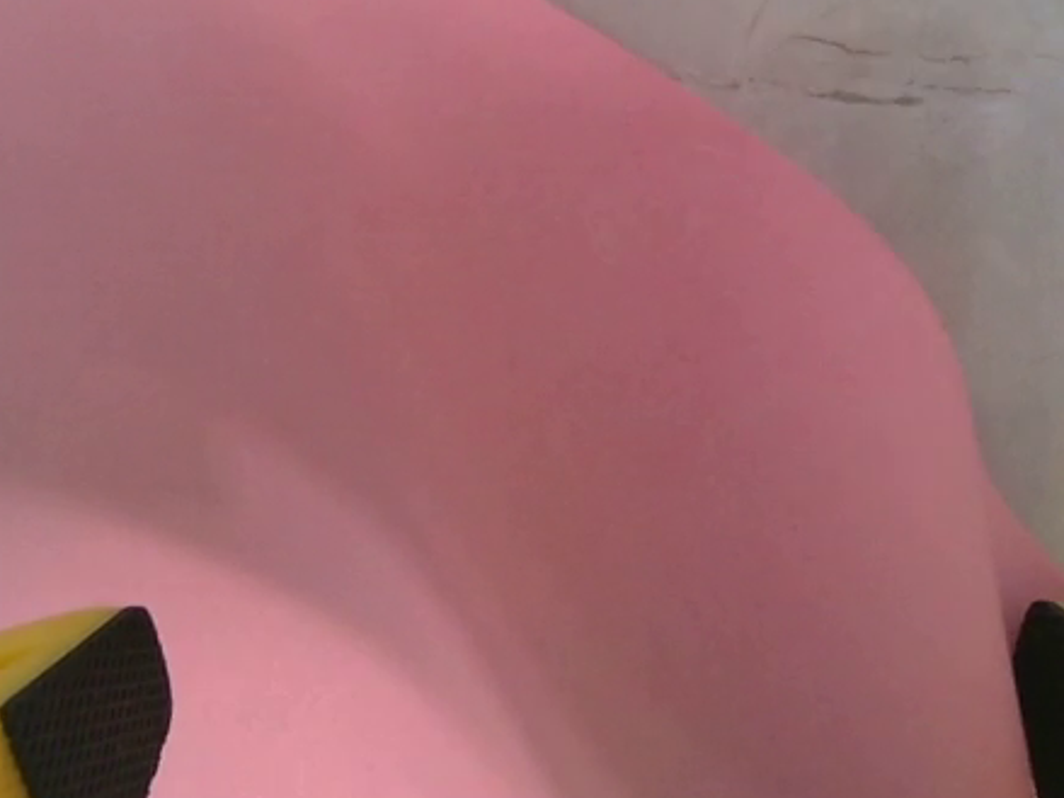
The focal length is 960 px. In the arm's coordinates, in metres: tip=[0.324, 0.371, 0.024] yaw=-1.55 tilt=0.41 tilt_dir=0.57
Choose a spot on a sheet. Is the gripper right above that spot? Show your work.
Sheet: at (439, 340)
Going straight down, the gripper lands at: (605, 616)
Error right in the picture ≈ -0.017 m
Error up in the picture ≈ 0.028 m
Picture right, in the arm's axes = (cos(yaw), sin(yaw)) = (cos(-1.55), sin(-1.55)) = (0.021, -1.000)
Picture up, in the arm's axes = (-sin(yaw), cos(yaw)) = (1.000, 0.021)
Move = error right × picture right + error up × picture up = -0.017 × (0.021, -1.000) + 0.028 × (1.000, 0.021) = (0.028, 0.018) m
Goal = tip + move = (0.324, 0.371) + (0.028, 0.018) = (0.352, 0.389) m
Length of the move = √(0.028² + 0.018²) = 0.033 m
Lined up (within 0.02 m)? 0.033 ≥ 0.02, so no
